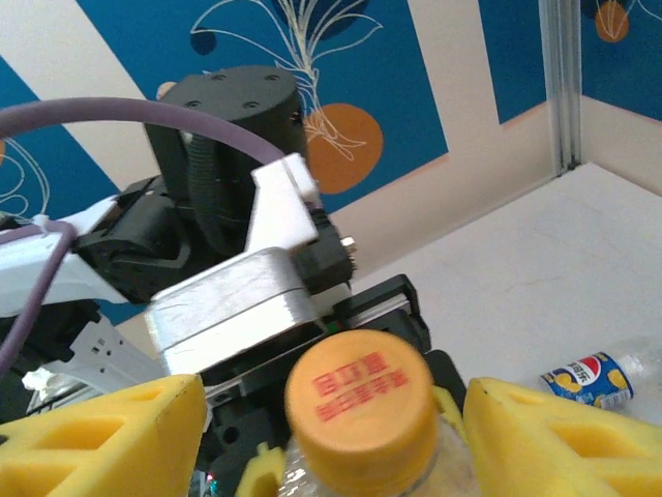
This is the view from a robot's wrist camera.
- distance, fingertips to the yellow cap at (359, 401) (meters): 0.020
